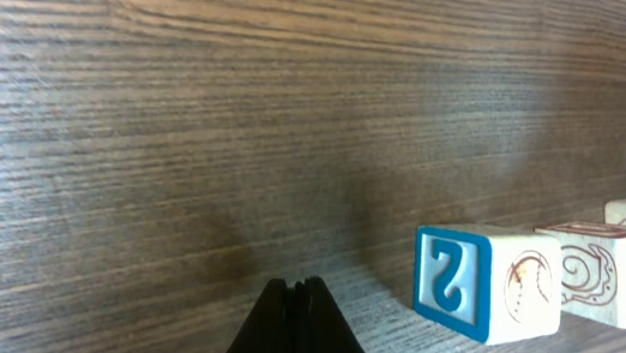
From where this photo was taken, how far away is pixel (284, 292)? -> 8.9 cm
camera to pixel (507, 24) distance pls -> 15.5 cm
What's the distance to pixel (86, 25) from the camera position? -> 8.8 cm
